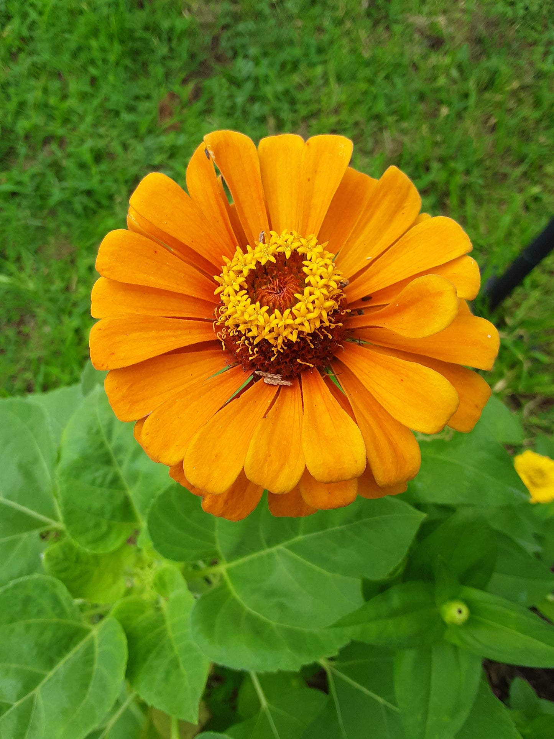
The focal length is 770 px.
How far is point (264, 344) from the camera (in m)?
0.19
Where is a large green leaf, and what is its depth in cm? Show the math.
Position in the image: (296, 582)
Edges: (199, 644), (409, 507)
Size in pixels = sqrt((409 - 199)^2 + (644 - 507)^2) = 251 px
Real size: about 6.9 cm
Distance = focal length * real size / size in pixels = 770 * 6.9 / 251 = 21.2 cm
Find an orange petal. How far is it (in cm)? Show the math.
Position in the image: (447, 342)
Edges: (354, 334), (498, 344)
Size in pixels = sqrt((498 - 354)^2 + (344 - 334)^2) = 144 px
Real size: about 3.4 cm
Distance = focal length * real size / size in pixels = 770 * 3.4 / 144 = 18.2 cm
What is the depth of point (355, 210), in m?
0.20
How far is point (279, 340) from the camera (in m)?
0.19
